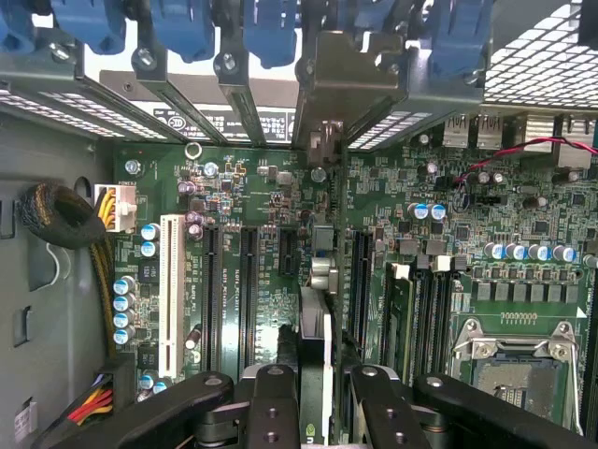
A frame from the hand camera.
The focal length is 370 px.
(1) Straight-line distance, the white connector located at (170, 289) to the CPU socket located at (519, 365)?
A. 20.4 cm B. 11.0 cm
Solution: A
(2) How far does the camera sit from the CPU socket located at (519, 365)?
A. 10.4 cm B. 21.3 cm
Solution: B
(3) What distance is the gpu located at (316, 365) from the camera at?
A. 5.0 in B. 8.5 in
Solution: A
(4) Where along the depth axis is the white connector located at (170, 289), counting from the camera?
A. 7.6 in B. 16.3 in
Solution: A
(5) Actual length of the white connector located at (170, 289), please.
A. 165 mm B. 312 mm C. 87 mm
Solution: C
